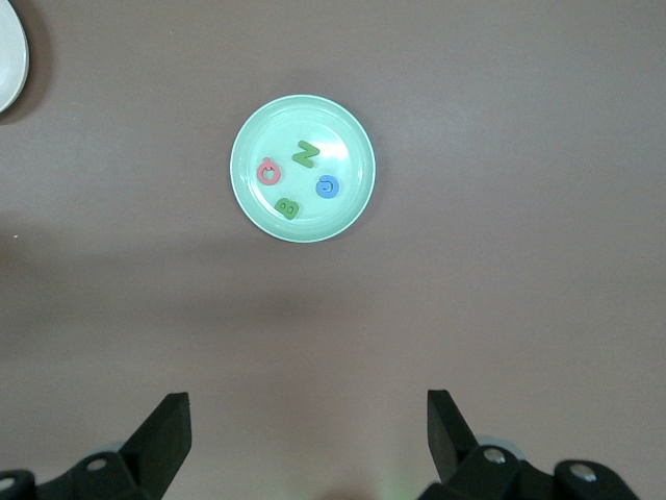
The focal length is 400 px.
**Ranking the surface at [354, 124] and the surface at [639, 432] by distance from the camera, which comes out farther?**
As for the surface at [354, 124] and the surface at [639, 432], the farther away is the surface at [639, 432].

**Give me the depth of the surface at [416, 399]. Give it in mm.**
The estimated depth of the surface at [416, 399] from the camera is 632 mm.

**Say the depth of the surface at [313, 321]. Give it in mm.**
Relative to the camera, the surface at [313, 321] sits at a depth of 612 mm.

**distance the surface at [305, 367] and the surface at [416, 399]
Give it in mm.**
A straight line from the surface at [305, 367] to the surface at [416, 399] would be 183 mm long.

**For this image, determine the depth of the surface at [305, 367]. Give it in mm.**
The range from the camera to the surface at [305, 367] is 626 mm.

**distance camera the surface at [136, 402]
Give it in mm.**
From the look of it, the surface at [136, 402] is 641 mm from the camera.

**Camera-to-surface at [637, 481] range? Give it in mm.**
From the lens, the surface at [637, 481] is about 649 mm away.

**Based on this photo, what's the distance between the surface at [136, 402] and the surface at [637, 481]? Give it in mm.**
The straight-line distance between the surface at [136, 402] and the surface at [637, 481] is 819 mm.

